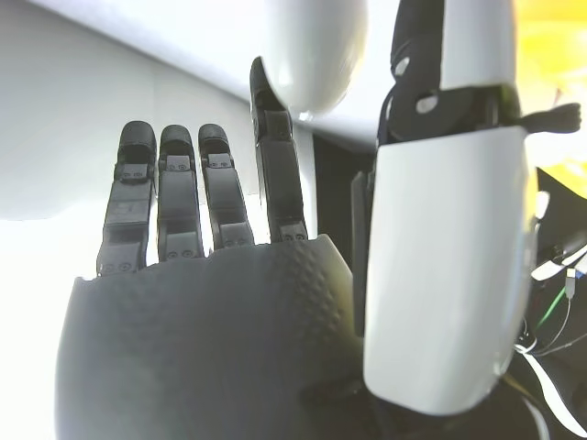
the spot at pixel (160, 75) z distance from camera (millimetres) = 348
